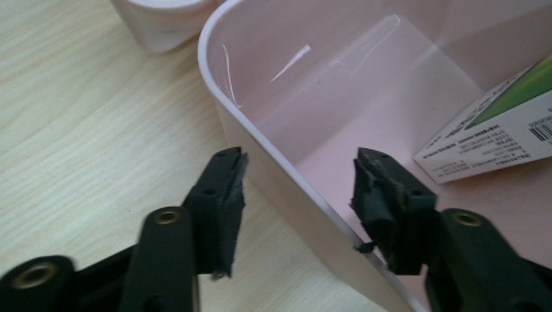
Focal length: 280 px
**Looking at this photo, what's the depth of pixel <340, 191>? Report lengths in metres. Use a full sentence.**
From the viewpoint of this photo, pixel <340, 191> is 0.217 m away.

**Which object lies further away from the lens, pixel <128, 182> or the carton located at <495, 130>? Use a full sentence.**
Out of pixel <128, 182> and the carton located at <495, 130>, the one further from the camera is pixel <128, 182>.

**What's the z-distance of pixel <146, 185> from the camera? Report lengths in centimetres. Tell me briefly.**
The range from the camera to pixel <146, 185> is 20.6 cm.

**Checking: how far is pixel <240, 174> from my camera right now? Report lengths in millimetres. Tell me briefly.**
The distance between the lens and pixel <240, 174> is 90 mm.

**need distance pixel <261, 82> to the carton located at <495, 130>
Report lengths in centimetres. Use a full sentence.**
The real-world distance between pixel <261, 82> and the carton located at <495, 130> is approximately 15.2 cm.

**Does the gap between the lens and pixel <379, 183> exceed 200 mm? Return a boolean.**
False

